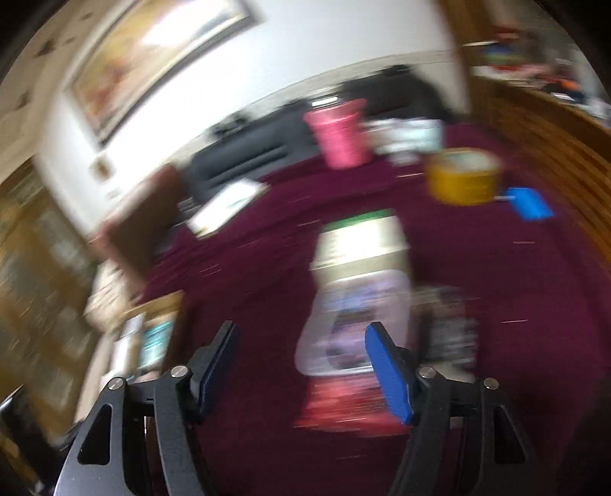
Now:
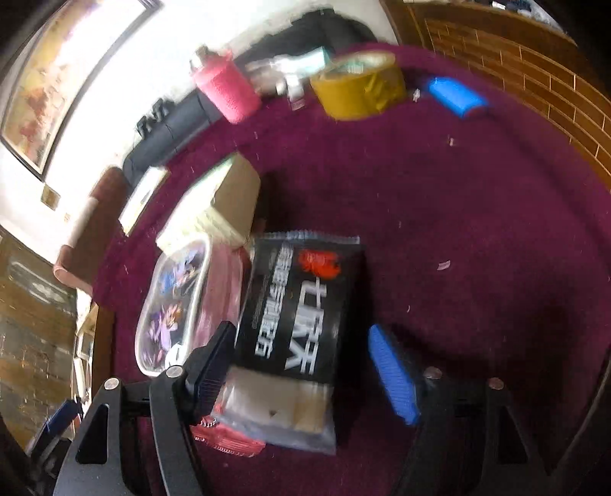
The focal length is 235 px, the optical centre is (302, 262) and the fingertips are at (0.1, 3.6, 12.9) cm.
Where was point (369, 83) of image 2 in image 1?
[481, 182]
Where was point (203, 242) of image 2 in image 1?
[402, 276]
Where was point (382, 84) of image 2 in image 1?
[486, 185]
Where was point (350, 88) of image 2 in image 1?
[465, 181]
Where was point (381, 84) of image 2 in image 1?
[486, 185]
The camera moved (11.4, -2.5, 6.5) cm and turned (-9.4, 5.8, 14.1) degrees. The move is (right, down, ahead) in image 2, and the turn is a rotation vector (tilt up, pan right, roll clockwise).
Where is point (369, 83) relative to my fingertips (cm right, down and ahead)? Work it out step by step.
Match in image 1: (481, 182)
Lens distortion: too large to triangulate
Depth ~ 17.9 cm
Right of the camera ~ 6.8 cm
Down from the camera ~ -18.2 cm
From the fingertips = (right, down, depth) - fingertips = (6.8, -18.2, 17.9) - (0.1, 3.6, 12.9) = (6.7, -21.8, 5.0) cm
Between the fingers? no
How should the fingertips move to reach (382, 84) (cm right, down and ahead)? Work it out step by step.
Match in image 1: (486, 185)
Lens distortion: too large to triangulate
Depth ~ 17.9 cm
Right of the camera ~ 8.2 cm
Down from the camera ~ -18.3 cm
From the fingertips = (right, down, depth) - fingertips = (8.2, -18.3, 17.9) - (0.1, 3.6, 12.9) = (8.1, -21.9, 5.0) cm
Between the fingers? no
